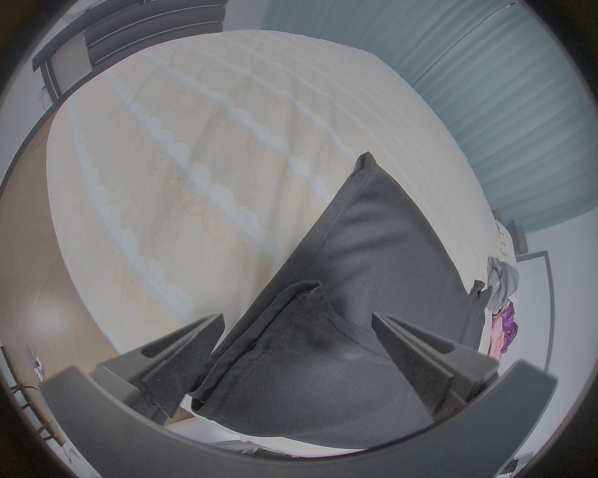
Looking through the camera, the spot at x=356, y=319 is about 0.13 m away.
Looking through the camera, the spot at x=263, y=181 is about 0.13 m away.
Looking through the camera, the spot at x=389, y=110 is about 0.28 m away.
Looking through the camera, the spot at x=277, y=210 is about 0.13 m away.
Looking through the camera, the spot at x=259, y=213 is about 0.13 m away.
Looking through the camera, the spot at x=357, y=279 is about 0.14 m away.
